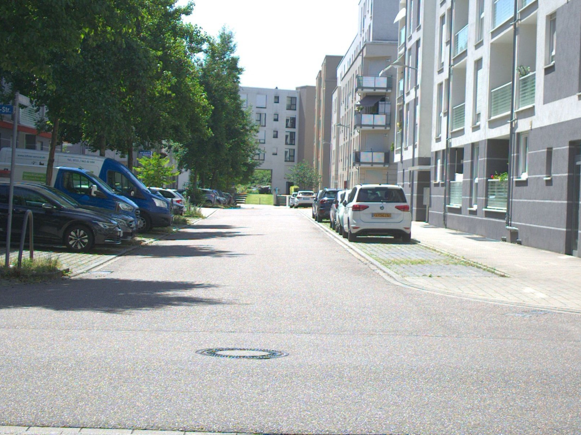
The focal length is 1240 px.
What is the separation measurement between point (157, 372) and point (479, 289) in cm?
986

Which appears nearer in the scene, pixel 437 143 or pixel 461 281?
pixel 461 281

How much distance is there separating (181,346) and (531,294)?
8.23 m

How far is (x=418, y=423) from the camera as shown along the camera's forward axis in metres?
7.84

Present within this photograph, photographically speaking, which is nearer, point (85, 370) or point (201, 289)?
point (85, 370)

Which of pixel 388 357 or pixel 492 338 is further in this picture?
pixel 492 338

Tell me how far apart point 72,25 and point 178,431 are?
46.9ft

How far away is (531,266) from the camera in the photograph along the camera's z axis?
2348 centimetres

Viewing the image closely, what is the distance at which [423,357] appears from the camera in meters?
10.5

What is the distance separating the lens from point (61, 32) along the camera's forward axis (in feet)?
67.2

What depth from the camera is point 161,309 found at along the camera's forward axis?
14.8 metres

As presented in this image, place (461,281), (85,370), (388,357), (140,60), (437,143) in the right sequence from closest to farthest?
(85,370)
(388,357)
(461,281)
(140,60)
(437,143)

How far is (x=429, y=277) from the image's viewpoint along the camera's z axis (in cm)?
2084

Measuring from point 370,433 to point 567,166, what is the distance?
23294 mm

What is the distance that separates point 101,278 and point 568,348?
1038cm

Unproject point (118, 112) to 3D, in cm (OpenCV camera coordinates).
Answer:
(-428, -260, 3109)

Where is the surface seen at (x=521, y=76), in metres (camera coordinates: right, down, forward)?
(7.40, -4.47, 39.67)

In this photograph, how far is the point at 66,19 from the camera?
67.9 ft

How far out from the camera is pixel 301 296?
16.9 meters

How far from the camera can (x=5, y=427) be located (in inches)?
292

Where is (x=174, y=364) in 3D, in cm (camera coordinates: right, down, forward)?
(-90, 114, 973)

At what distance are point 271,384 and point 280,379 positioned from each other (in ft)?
0.51

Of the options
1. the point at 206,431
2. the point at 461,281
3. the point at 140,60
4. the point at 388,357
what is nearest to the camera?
the point at 206,431
